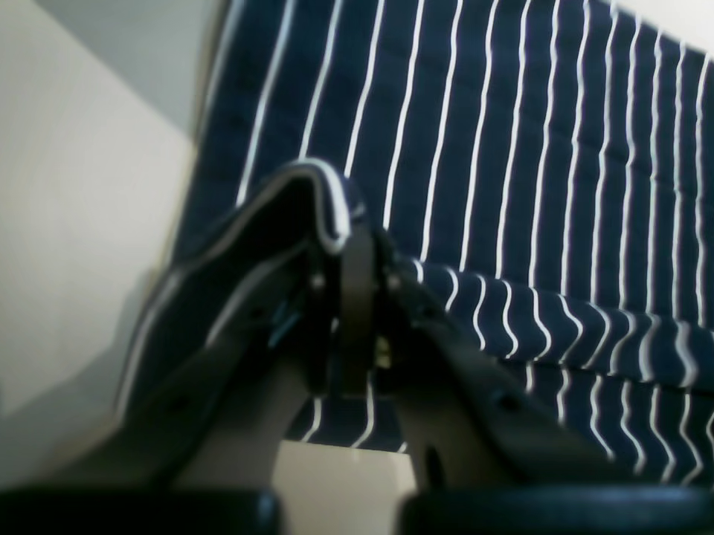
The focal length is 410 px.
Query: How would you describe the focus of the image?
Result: The image is soft overall, with the gripper in the foreground noticeably blurred.
Query: Say which is more distant from the camera: the spot at (134, 231) or the spot at (443, 265).
Result: The spot at (443, 265).
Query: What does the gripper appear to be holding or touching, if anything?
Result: The gripper appears to be pinching a raised fold of dark, striped fabric.
Query: What's the depth of the spot near (570, 185) in this frame in millimetres?
Result: ~268 mm.
Query: More than 280 mm between the camera and the spot at (21, 131)?
Result: Nope.
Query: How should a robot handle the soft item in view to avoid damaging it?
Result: It should grip the fabric gently and move it slowly to avoid pulling or snagging it.
